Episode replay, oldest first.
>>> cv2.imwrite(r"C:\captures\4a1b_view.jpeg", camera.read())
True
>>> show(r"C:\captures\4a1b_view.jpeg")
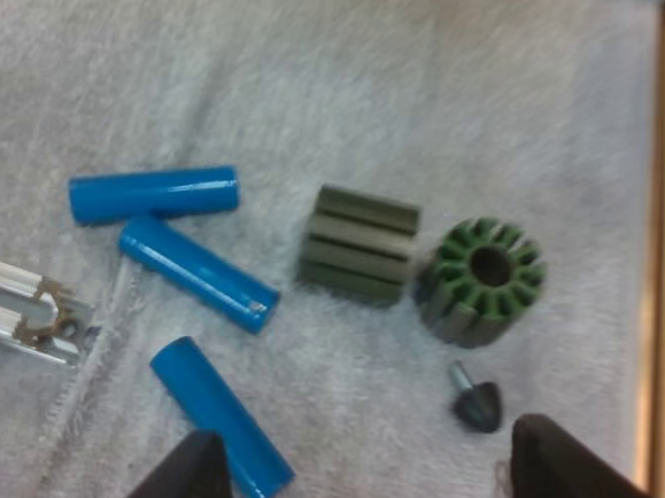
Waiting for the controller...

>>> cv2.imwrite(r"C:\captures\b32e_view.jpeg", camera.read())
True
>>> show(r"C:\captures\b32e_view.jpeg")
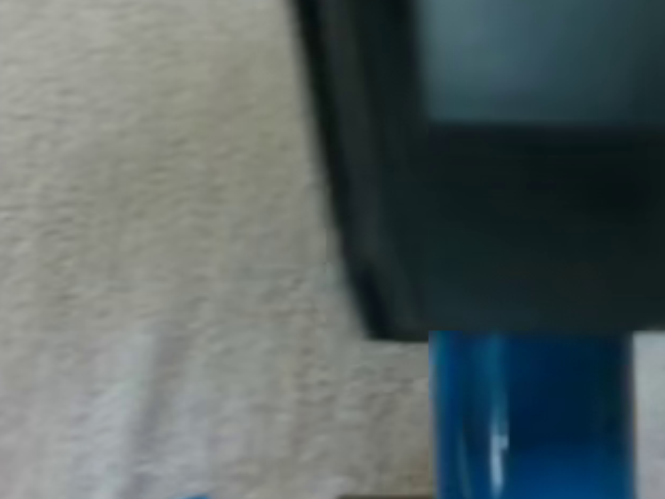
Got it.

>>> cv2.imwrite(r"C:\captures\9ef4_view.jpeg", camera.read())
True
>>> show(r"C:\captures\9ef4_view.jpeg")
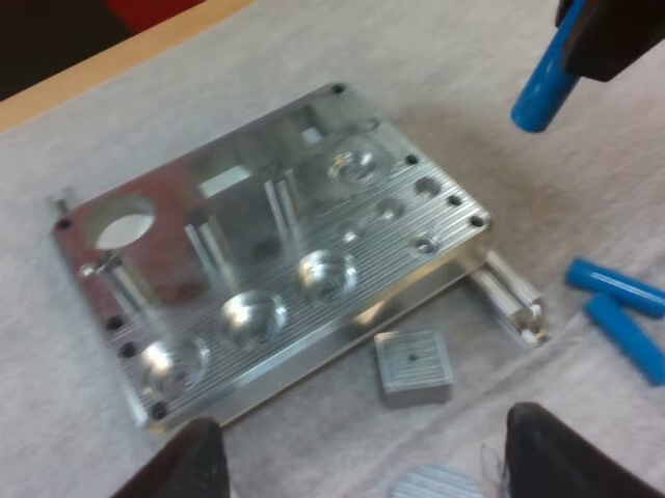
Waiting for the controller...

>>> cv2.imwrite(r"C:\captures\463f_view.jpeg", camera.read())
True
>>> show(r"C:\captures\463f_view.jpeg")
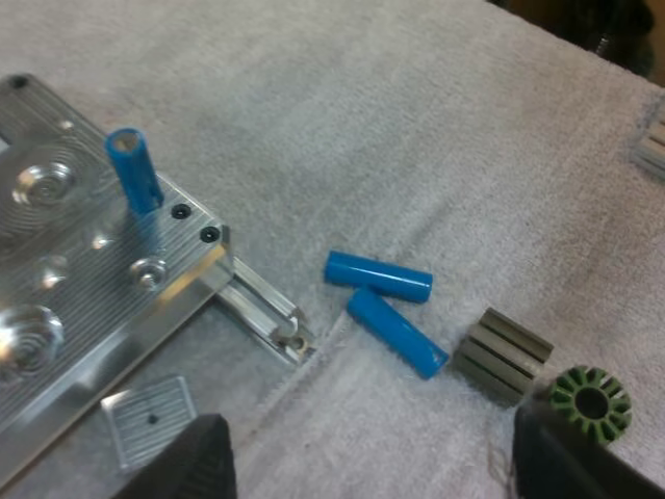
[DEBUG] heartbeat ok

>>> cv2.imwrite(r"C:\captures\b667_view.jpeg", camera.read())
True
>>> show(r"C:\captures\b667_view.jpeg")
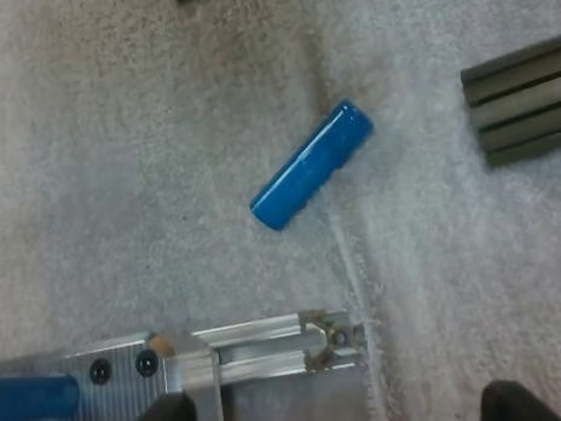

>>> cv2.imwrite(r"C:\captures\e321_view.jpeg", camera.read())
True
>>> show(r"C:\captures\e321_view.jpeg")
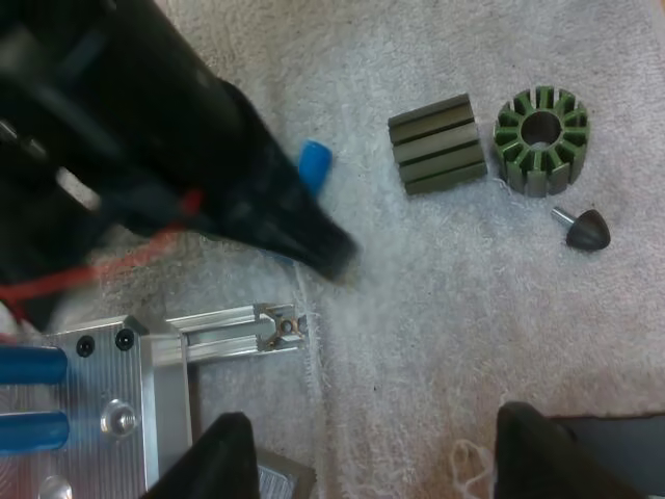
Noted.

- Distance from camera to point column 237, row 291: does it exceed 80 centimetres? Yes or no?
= no
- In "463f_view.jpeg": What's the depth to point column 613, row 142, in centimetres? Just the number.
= 45.8
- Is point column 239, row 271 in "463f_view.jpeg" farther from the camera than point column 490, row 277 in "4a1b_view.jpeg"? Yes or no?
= yes
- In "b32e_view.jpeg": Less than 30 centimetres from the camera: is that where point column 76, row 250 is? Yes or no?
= no
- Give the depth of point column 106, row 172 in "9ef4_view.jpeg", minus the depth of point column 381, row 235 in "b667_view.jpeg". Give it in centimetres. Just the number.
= 22.3
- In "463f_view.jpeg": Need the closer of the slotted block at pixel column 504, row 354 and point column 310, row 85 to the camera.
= slotted block at pixel column 504, row 354
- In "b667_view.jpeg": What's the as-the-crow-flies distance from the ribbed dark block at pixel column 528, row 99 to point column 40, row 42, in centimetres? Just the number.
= 27.4
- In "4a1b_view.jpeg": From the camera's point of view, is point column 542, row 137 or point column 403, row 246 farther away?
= point column 542, row 137
